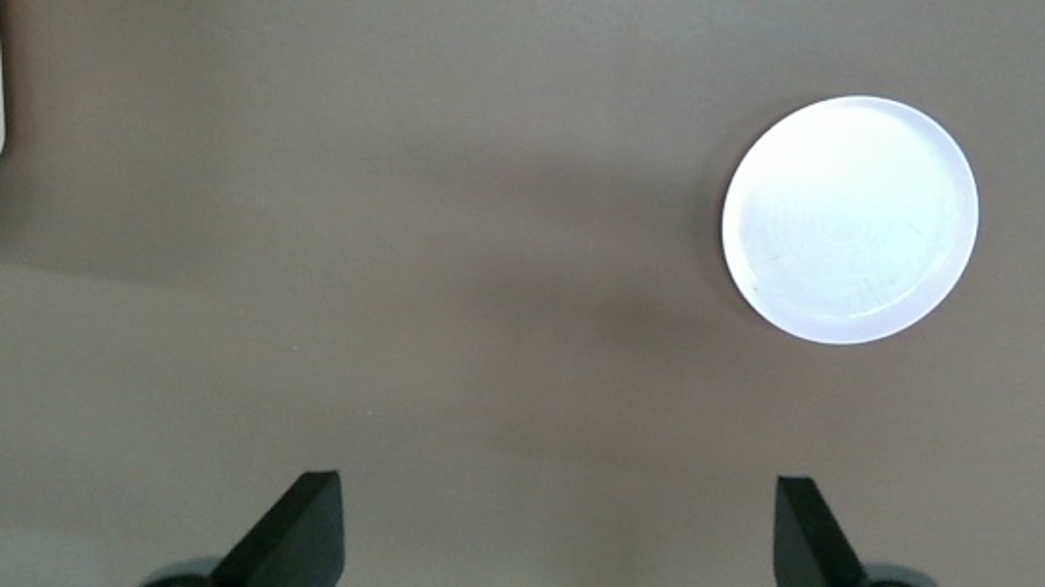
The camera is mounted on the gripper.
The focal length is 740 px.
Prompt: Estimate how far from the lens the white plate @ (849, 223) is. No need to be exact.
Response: 22 inches

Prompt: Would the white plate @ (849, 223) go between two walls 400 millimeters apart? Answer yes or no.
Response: Yes

